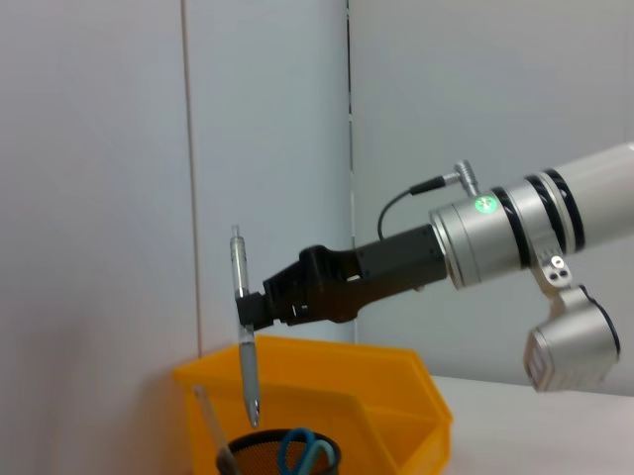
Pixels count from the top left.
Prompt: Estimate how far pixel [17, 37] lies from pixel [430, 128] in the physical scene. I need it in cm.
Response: ~58.9 cm

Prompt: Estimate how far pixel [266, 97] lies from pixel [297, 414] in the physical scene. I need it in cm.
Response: ~38.9 cm

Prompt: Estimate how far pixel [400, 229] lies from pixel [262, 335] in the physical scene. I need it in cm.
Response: ~34.6 cm

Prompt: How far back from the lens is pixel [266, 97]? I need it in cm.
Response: Estimated at 71.7 cm.

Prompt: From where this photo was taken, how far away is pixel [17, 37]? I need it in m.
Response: I'd estimate 0.429 m.

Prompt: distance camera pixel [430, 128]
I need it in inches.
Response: Around 34.5 in.

